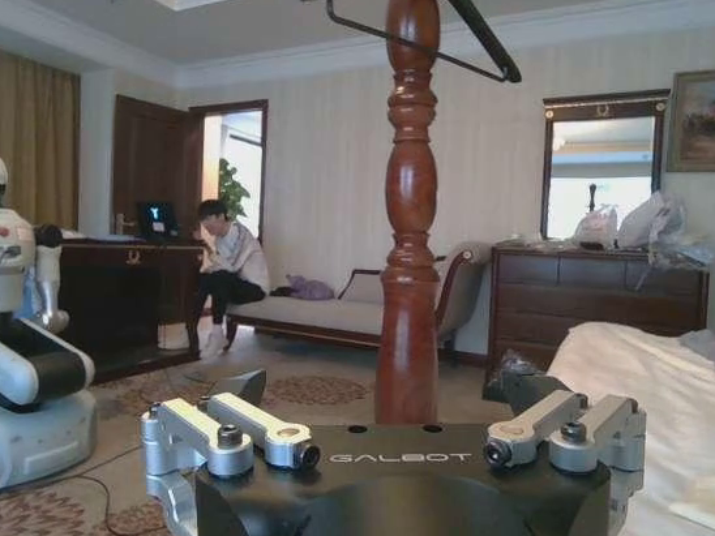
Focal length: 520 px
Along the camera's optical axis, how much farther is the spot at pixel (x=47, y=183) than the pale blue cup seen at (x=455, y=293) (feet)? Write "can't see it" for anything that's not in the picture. can't see it
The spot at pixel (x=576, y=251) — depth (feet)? 10 ft
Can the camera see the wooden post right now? yes
